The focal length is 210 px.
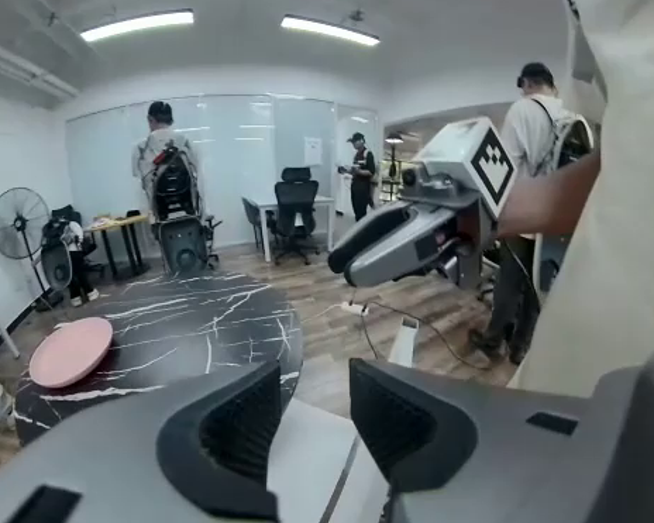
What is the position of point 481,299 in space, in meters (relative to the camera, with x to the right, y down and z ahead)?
(1.484, 0.367, 1.804)

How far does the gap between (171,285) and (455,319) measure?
6.211 feet

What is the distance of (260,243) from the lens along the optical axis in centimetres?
315.5

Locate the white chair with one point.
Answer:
(312, 464)

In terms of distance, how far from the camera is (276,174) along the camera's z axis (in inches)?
122.72

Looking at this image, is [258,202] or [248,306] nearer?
[248,306]

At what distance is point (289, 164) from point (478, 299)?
309.6cm

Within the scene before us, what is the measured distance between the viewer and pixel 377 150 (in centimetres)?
371.0

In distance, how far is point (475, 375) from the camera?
1.088 m

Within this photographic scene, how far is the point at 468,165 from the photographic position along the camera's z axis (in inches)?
5.99

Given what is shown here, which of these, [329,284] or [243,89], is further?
[243,89]

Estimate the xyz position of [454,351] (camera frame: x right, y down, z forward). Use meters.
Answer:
(0.866, 0.608, 1.274)

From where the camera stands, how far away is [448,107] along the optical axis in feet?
7.980

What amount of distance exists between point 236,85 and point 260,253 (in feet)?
8.220

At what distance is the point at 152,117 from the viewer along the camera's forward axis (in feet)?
3.357

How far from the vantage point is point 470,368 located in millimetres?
1141

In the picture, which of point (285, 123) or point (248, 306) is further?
point (285, 123)

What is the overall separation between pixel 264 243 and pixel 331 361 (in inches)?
68.02
